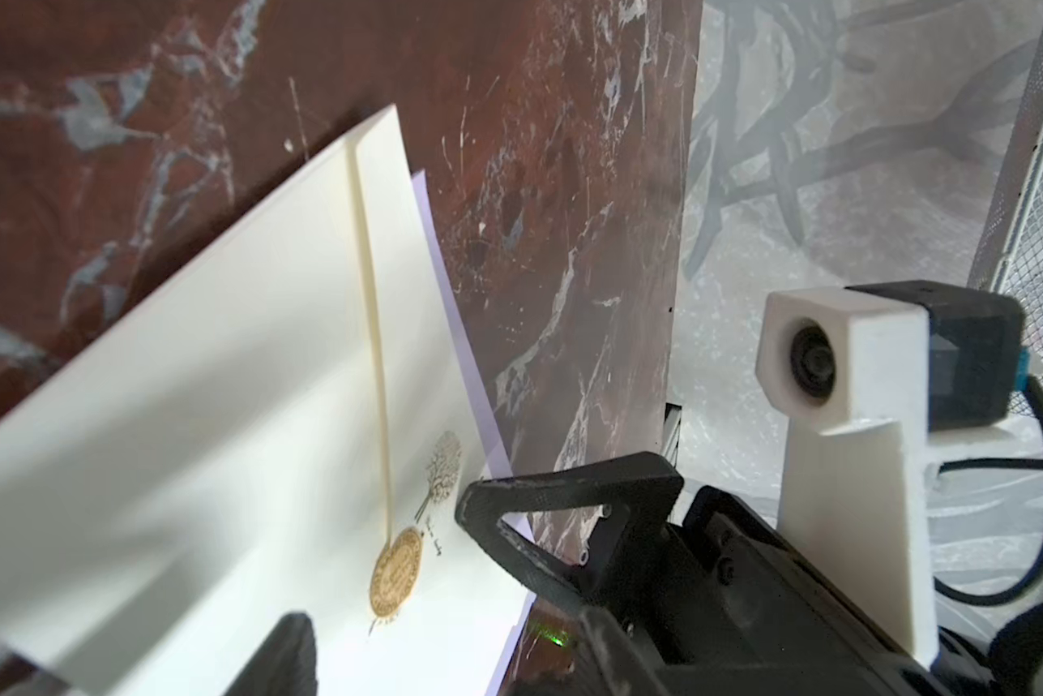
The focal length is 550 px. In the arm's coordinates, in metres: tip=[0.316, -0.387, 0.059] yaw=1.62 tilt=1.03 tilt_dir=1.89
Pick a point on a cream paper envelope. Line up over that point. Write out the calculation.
Cream paper envelope: pixel (164, 507)
Going straight down, the gripper lands at: (266, 552)
Gap right in the image: about -0.021 m
Gap up in the image: about 0.021 m
Image right, in the arm's axes = (cos(yaw), sin(yaw)) = (cos(1.62), sin(1.62)) = (-0.049, 0.999)
Image up, in the arm's axes = (-sin(yaw), cos(yaw)) = (-0.999, -0.049)
Move = gap right * image right + gap up * image up = -0.021 * (-0.049, 0.999) + 0.021 * (-0.999, -0.049) = (-0.020, -0.022) m
Target = tip + move = (0.316, -0.387) + (-0.020, -0.022) = (0.296, -0.409) m
Length of the move = sqrt((-0.020)^2 + (-0.022)^2) = 0.030 m
Already lined up (within 0.02 m)? 0.030 >= 0.02, so no
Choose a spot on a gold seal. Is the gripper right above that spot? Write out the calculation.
Gold seal: pixel (396, 568)
Going straight down, the gripper lands at: (266, 552)
Gap right in the image: about 0.046 m
Gap up in the image: about -0.031 m
Image right, in the arm's axes = (cos(yaw), sin(yaw)) = (cos(1.62), sin(1.62)) = (-0.049, 0.999)
Image up, in the arm's axes = (-sin(yaw), cos(yaw)) = (-0.999, -0.049)
Move = gap right * image right + gap up * image up = 0.046 * (-0.049, 0.999) + (-0.031) * (-0.999, -0.049) = (0.029, 0.047) m
Target = tip + move = (0.316, -0.387) + (0.029, 0.047) = (0.345, -0.340) m
Length of the move = sqrt(0.029^2 + 0.047^2) = 0.055 m
Lined up (within 0.02 m)? 0.055 >= 0.02, so no
